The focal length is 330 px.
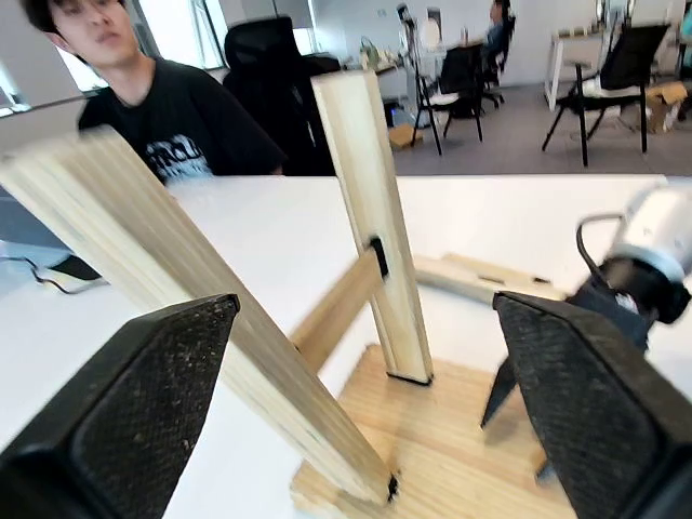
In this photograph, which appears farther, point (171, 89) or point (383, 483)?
point (171, 89)

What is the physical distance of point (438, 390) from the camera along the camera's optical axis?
27.3 centimetres

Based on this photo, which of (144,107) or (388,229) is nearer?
(388,229)

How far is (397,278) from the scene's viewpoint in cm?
22.3

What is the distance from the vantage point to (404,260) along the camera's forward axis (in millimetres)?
217

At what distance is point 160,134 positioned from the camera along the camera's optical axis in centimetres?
88.2

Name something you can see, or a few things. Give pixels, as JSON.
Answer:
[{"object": "desk", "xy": [574, 39]}, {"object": "bright window", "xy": [177, 27]}, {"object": "grey floor", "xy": [518, 142]}, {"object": "cardboard box", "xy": [662, 94]}]

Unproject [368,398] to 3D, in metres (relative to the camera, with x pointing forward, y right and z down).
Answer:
(0.278, 0.011, 0.101)

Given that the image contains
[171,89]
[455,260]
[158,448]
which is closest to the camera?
[158,448]

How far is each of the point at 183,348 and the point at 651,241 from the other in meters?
0.281

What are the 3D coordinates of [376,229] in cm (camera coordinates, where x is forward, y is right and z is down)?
(20.7, 1.3, -3.2)

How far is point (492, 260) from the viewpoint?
0.431 m

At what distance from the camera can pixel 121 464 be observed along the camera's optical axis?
0.178 ft

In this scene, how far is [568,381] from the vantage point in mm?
67

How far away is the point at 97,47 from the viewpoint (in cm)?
71.7

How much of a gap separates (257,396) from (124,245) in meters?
0.081

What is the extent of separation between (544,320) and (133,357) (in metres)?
0.085

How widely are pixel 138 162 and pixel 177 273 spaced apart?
3.5 cm
